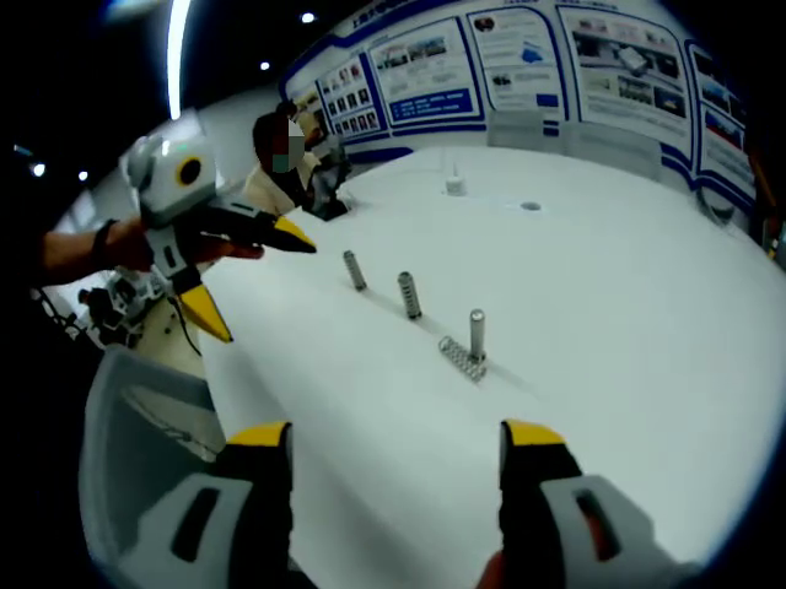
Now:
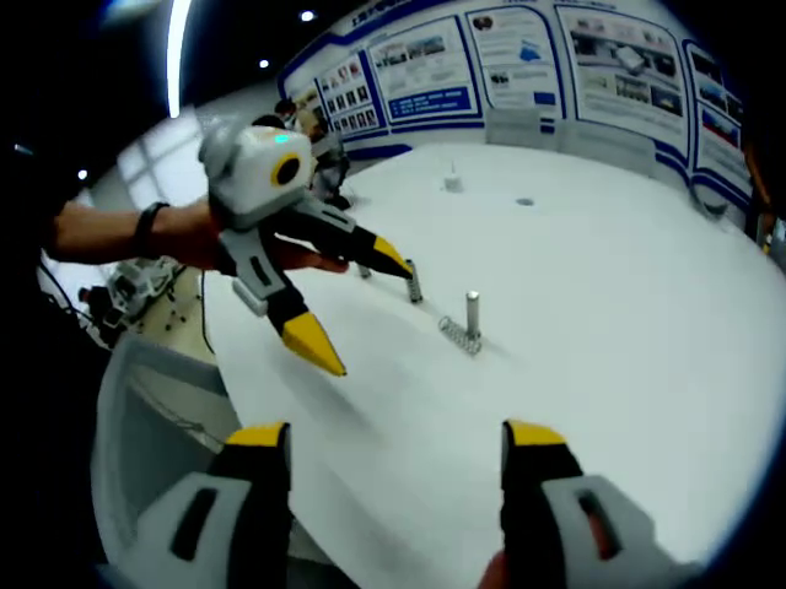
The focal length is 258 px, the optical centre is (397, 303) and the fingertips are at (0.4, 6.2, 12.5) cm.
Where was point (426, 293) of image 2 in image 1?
[425, 309]
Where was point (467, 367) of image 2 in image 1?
[469, 391]
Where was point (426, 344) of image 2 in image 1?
[425, 362]
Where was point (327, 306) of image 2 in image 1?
[322, 320]
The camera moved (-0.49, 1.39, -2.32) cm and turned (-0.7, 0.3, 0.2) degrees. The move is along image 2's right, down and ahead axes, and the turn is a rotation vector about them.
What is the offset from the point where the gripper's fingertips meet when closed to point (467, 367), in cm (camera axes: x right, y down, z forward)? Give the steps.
In image 1: (469, 391)
Lens distortion: too large to triangulate
Estimated depth: about 23.3 cm
Right of the camera: about 6.6 cm
Down from the camera: about 6.0 cm
Offset = (right, down, depth) - fingertips = (6.6, 6.0, 23.3) - (0.4, 6.2, 12.5) = (6.2, -0.2, 10.8) cm
Is that point where the fingertips would close? no
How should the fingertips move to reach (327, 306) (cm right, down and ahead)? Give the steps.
In image 1: (322, 320)
Lens distortion: too large to triangulate
Estimated depth: about 35.0 cm
Right of the camera: about -9.7 cm
Down from the camera: about 0.3 cm
Offset = (right, down, depth) - fingertips = (-9.7, 0.3, 35.0) - (0.4, 6.2, 12.5) = (-10.1, -5.9, 22.5) cm
Is that point where the fingertips would close? no
